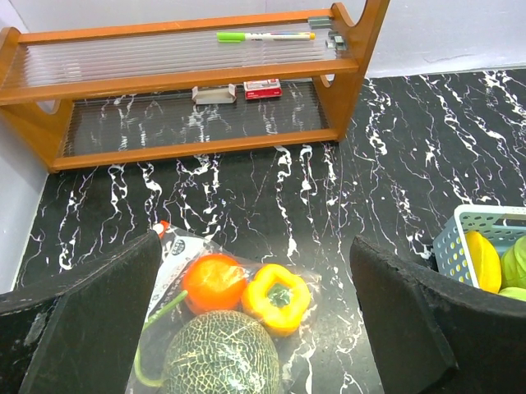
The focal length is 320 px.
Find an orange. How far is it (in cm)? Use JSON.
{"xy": [214, 281], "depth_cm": 35.7}
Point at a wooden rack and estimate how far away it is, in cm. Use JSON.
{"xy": [29, 73], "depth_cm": 43.2}
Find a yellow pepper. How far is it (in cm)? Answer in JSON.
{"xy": [276, 299], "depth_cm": 34.7}
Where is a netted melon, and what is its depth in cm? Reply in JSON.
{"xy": [223, 353], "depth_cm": 28.2}
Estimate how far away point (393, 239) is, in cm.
46.8
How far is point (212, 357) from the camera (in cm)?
28.2
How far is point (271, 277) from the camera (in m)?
0.360
